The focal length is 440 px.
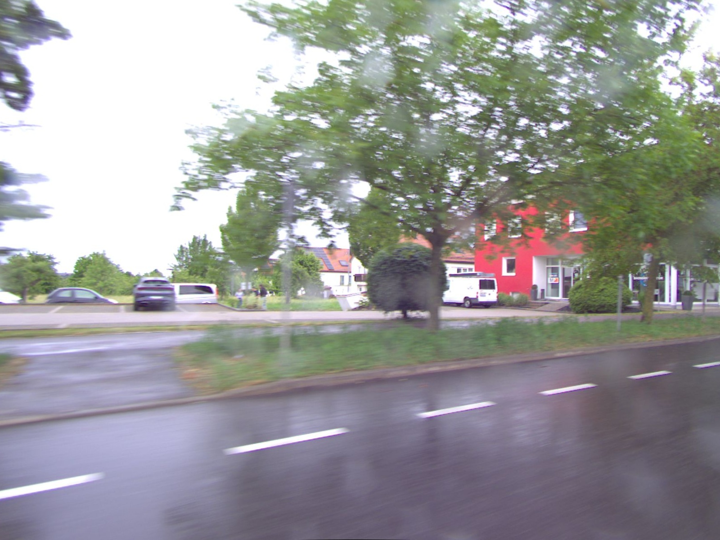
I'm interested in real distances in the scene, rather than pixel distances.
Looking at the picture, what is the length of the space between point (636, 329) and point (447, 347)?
6.19 meters

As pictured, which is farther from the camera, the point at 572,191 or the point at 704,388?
the point at 704,388

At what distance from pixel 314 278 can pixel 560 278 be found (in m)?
28.6

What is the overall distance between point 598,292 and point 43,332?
80.6 ft

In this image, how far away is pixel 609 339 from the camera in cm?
945

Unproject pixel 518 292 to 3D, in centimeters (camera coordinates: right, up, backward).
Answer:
(1069, -145, -2992)

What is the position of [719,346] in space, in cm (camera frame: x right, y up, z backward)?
(796, -162, -985)

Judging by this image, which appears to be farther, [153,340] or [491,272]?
[491,272]

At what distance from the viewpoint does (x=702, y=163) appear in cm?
963

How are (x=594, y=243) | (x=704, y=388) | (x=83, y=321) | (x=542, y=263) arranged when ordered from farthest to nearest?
(x=542, y=263)
(x=704, y=388)
(x=83, y=321)
(x=594, y=243)

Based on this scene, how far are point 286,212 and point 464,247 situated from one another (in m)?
4.85

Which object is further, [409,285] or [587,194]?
[409,285]

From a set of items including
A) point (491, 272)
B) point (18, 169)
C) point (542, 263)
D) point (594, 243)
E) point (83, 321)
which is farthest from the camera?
point (491, 272)

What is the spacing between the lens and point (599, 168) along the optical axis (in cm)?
951

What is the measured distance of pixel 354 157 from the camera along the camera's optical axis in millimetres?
5861

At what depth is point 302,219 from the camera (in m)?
7.38

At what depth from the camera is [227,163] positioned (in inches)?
288

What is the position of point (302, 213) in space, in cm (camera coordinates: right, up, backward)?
(-94, 89, -722)

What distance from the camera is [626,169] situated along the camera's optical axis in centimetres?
838

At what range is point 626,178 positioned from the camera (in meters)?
9.58

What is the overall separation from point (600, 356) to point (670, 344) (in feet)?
10.0

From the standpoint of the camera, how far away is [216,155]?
6838mm

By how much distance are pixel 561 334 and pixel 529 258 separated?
945 inches
